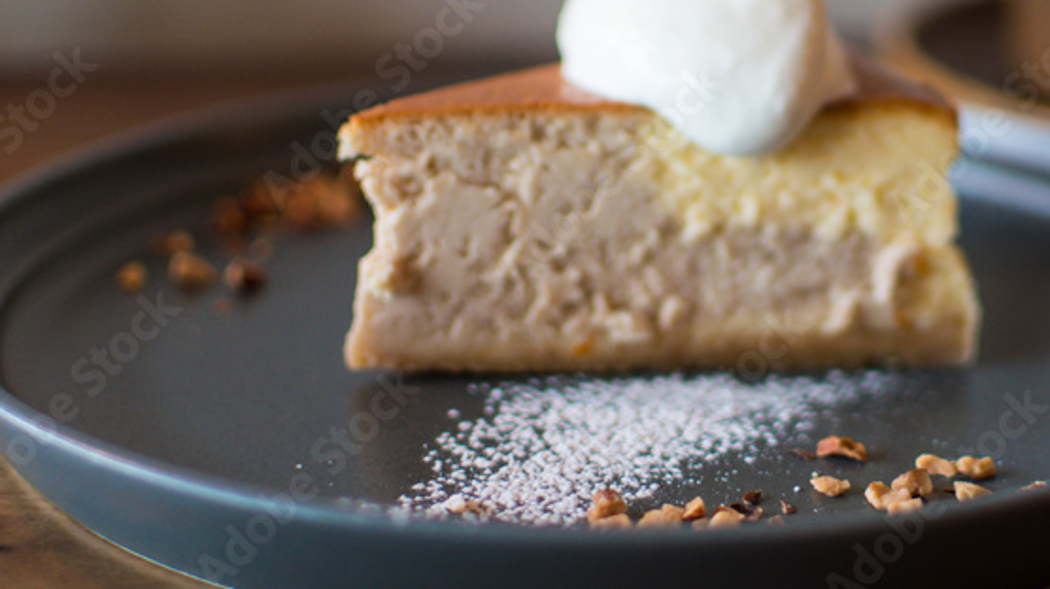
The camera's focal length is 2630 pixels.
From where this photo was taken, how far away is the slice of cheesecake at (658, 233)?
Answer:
Around 17.1 in.
